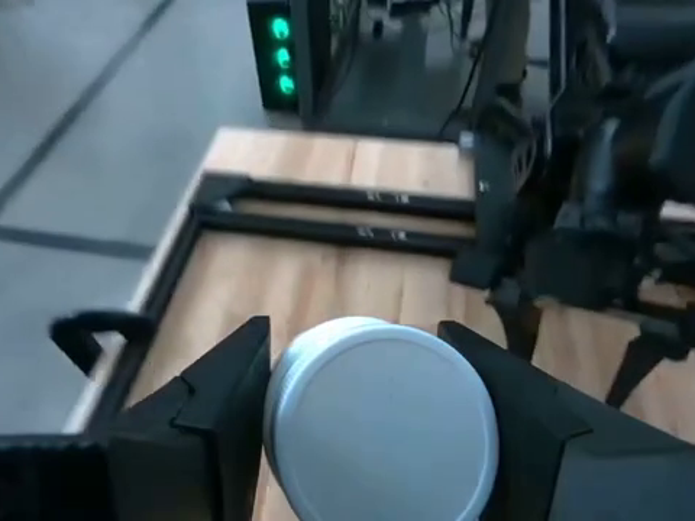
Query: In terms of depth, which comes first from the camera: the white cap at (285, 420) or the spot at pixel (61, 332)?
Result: The white cap at (285, 420), by the look of it.
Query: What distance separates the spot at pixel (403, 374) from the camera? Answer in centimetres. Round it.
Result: Approximately 8 cm.
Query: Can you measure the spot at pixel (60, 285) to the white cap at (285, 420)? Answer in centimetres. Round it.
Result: Roughly 173 cm.
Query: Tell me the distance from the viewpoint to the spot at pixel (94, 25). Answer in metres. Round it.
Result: It's roughly 2.67 m from the lens.
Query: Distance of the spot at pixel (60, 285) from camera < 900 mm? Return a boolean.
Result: False
